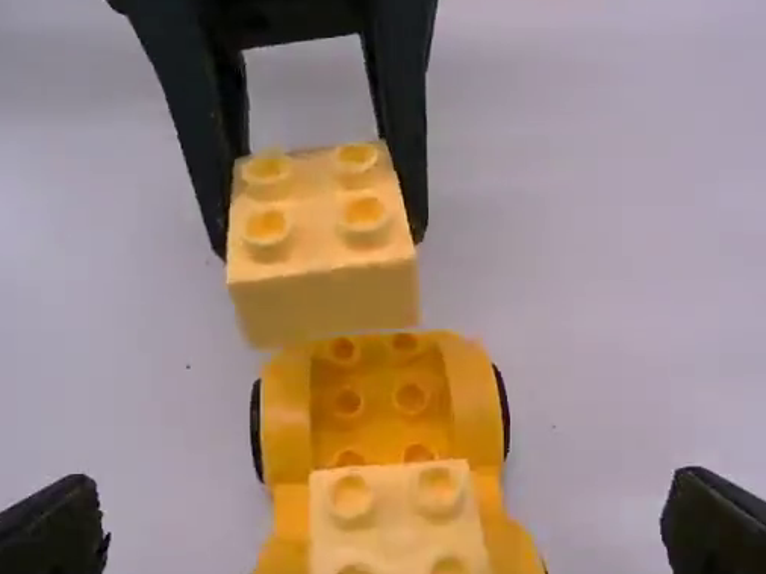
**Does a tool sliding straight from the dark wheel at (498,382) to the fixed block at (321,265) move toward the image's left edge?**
yes

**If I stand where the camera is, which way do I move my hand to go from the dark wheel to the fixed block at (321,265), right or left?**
left

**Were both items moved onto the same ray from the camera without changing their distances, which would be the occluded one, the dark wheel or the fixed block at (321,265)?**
the dark wheel

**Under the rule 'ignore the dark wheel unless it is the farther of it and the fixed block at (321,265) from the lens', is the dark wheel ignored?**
no

